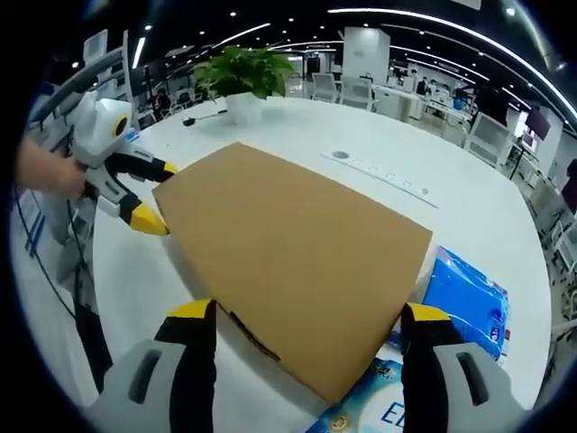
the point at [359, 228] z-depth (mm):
141
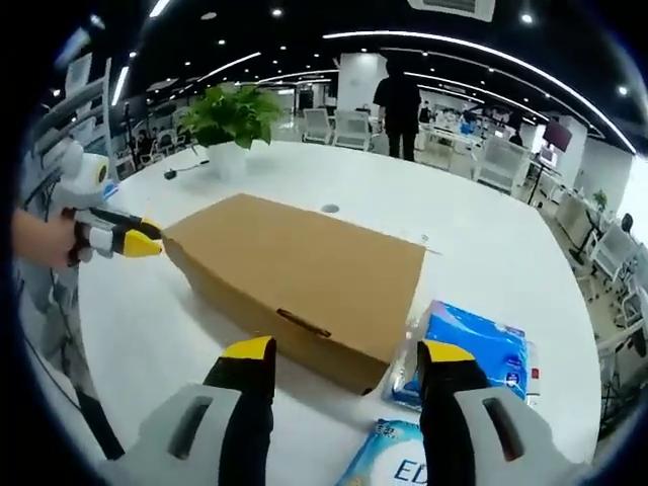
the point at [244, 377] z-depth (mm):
68
